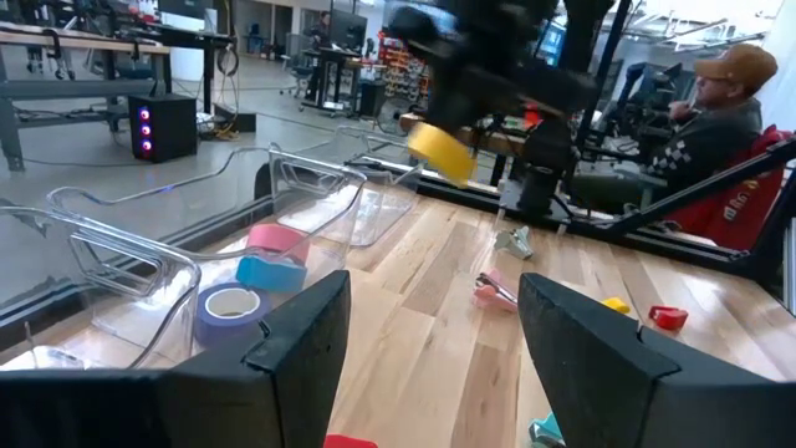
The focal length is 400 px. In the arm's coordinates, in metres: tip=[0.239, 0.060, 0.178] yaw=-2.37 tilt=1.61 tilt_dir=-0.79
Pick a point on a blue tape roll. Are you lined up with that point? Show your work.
Blue tape roll: pixel (277, 275)
Going straight down, the gripper lands: below the image
Gap right in the image ≈ -0.104 m
Gap up in the image ≈ 0.235 m
Image right, in the arm's axes = (cos(yaw), sin(yaw)) = (cos(-2.37), sin(-2.37)) = (-0.717, -0.697)
Image up, in the arm's axes = (-sin(yaw), cos(yaw)) = (0.697, -0.717)
Move = gap right × image right + gap up × image up = -0.104 × (-0.717, -0.697) + 0.235 × (0.697, -0.717) = (0.238, -0.096) m
Target = tip + move = (0.239, 0.060) + (0.238, -0.096) = (0.477, -0.036) m
Length of the move = √(0.238² + (-0.096)²) = 0.257 m
Lined up (within 0.02 m)? 0.257 ≥ 0.02, so no
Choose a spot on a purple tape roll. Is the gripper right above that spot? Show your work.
Purple tape roll: pixel (233, 305)
Going straight down, the gripper lands: below the image
Gap right in the image ≈ -0.130 m
Gap up in the image ≈ 0.199 m
Image right, in the arm's axes = (cos(yaw), sin(yaw)) = (cos(-2.37), sin(-2.37)) = (-0.717, -0.697)
Image up, in the arm's axes = (-sin(yaw), cos(yaw)) = (0.697, -0.717)
Move = gap right × image right + gap up × image up = -0.130 × (-0.717, -0.697) + 0.199 × (0.697, -0.717) = (0.232, -0.052) m
Target = tip + move = (0.239, 0.060) + (0.232, -0.052) = (0.471, 0.008) m
Length of the move = √(0.232² + (-0.052)²) = 0.238 m
Lined up (within 0.02 m)? 0.238 ≥ 0.02, so no
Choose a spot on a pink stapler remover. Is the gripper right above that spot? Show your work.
Pink stapler remover: pixel (493, 296)
Going straight down, the gripper lands: below the image
Gap right in the image ≈ 0.119 m
Gap up in the image ≈ 0.315 m
Image right, in the arm's axes = (cos(yaw), sin(yaw)) = (cos(-2.37), sin(-2.37)) = (-0.717, -0.697)
Image up, in the arm's axes = (-sin(yaw), cos(yaw)) = (0.697, -0.717)
Move = gap right × image right + gap up × image up = 0.119 × (-0.717, -0.697) + 0.315 × (0.697, -0.717) = (0.134, -0.309) m
Target = tip + move = (0.239, 0.060) + (0.134, -0.309) = (0.373, -0.249) m
Length of the move = √(0.134² + (-0.309)²) = 0.337 m
Lined up (within 0.02 m)? 0.337 ≥ 0.02, so no
